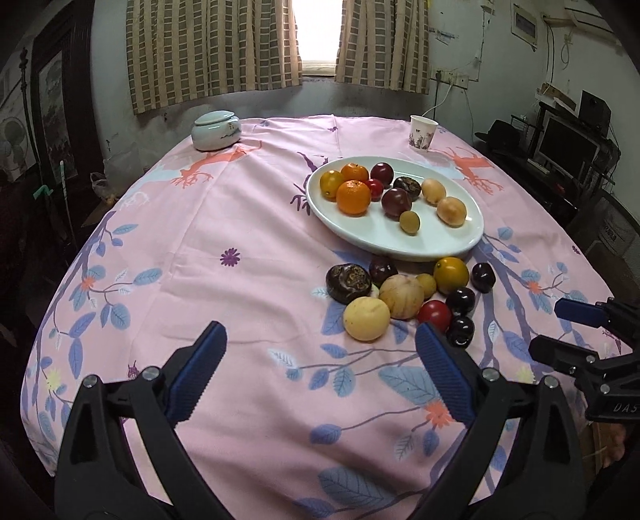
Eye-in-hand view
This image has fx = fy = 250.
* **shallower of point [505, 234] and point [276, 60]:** point [505, 234]
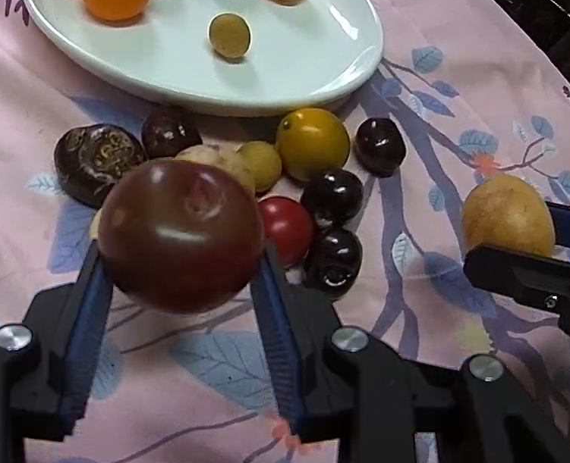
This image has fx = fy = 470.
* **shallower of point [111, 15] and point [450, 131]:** point [111, 15]
